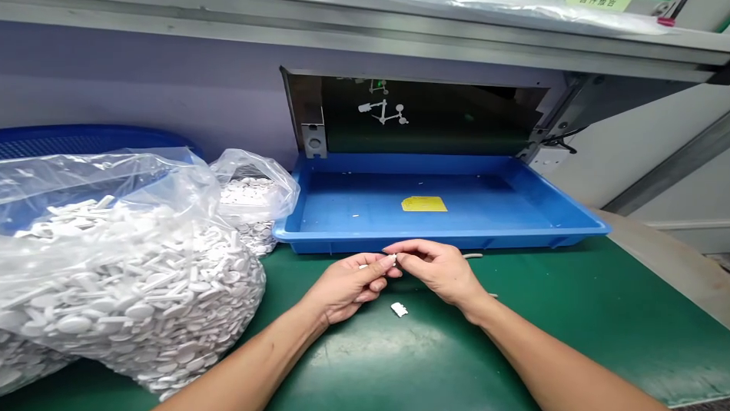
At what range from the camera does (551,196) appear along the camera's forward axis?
0.513 m

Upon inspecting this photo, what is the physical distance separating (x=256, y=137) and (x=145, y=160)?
1.131 ft

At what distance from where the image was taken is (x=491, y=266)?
39.8 centimetres

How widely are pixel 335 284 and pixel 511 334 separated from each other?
0.206 meters

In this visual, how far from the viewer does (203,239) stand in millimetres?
239

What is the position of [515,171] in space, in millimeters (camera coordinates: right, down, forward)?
(405, -121, 644)

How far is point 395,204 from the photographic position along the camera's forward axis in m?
0.541

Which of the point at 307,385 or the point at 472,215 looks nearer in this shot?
the point at 307,385

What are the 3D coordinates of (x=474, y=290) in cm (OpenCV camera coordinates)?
(12.6, 13.0, 26.0)

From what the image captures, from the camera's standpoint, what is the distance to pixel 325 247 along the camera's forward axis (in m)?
0.377

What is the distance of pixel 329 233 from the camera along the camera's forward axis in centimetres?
35.7

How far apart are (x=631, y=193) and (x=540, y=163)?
2.108 feet

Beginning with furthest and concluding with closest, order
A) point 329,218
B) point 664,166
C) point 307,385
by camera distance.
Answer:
point 664,166 → point 329,218 → point 307,385

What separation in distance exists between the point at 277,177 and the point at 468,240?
1.118 ft

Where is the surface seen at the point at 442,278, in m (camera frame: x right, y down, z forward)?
(0.089, 0.112, 0.267)

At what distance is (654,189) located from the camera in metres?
0.863

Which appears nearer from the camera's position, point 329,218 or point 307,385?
point 307,385

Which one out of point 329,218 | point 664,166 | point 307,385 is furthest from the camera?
point 664,166

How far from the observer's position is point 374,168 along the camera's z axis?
66.6cm

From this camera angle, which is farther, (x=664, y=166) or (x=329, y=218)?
(x=664, y=166)

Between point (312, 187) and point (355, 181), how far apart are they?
0.349 feet

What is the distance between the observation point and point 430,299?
13.09 inches

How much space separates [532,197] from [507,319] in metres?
0.461
